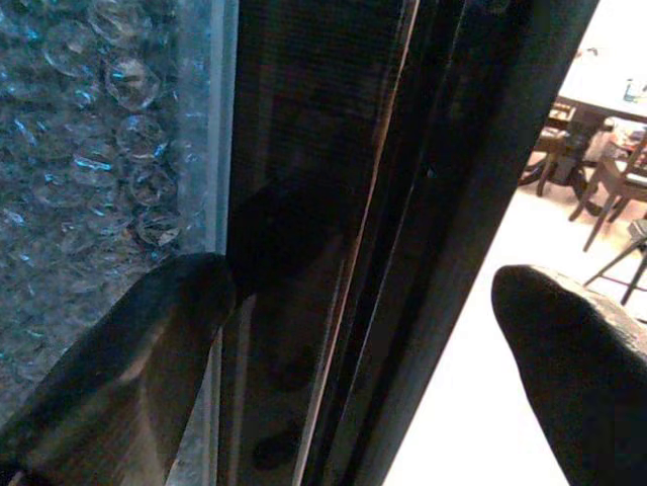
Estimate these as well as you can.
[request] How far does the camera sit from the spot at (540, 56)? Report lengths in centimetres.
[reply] Approx. 7.3 centimetres.
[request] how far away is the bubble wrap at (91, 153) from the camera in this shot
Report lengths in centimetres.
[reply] Approx. 8.4 centimetres.
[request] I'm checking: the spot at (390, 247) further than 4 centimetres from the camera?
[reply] Yes.
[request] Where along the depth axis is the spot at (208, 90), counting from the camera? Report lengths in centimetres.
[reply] Approx. 7.9 centimetres.
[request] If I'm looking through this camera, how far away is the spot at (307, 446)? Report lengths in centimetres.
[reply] Approx. 13.6 centimetres.
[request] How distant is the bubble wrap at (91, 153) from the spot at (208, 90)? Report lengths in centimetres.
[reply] Approx. 2.8 centimetres.
